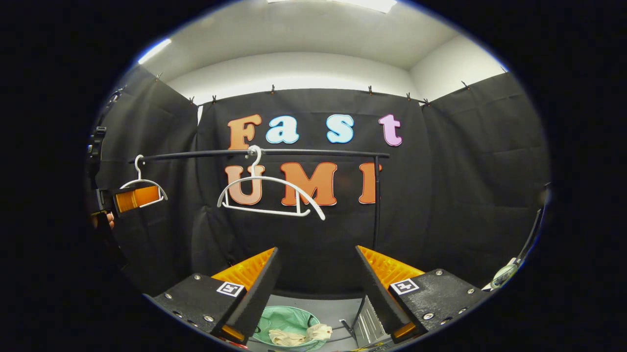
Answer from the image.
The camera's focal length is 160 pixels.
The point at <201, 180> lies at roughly 1.028 metres from the camera.
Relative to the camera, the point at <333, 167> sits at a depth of 1.055 metres.
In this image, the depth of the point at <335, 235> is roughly 1.066 metres.
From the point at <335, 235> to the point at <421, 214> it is 0.764 metres.
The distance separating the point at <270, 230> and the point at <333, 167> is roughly 0.694 metres.
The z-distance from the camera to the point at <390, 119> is 1.083 metres.
